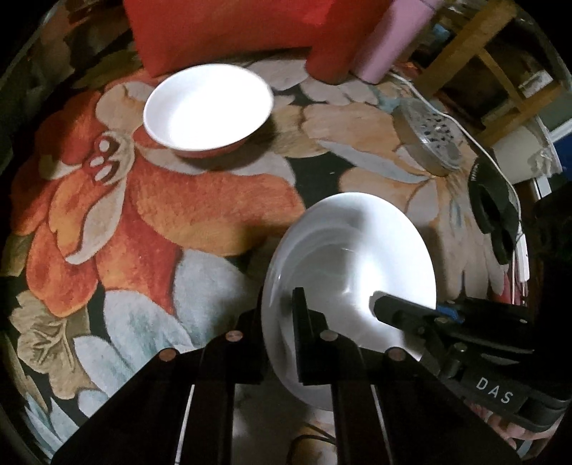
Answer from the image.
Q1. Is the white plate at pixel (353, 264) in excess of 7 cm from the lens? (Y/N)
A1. Y

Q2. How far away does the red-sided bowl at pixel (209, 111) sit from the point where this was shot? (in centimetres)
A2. around 17.8 cm

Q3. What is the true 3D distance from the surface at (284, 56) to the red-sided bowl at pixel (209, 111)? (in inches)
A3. around 7.5 in

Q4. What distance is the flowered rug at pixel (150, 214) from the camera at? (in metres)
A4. around 0.162 m

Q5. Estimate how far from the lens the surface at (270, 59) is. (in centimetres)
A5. around 24.4 cm

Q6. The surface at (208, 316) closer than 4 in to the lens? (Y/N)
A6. N

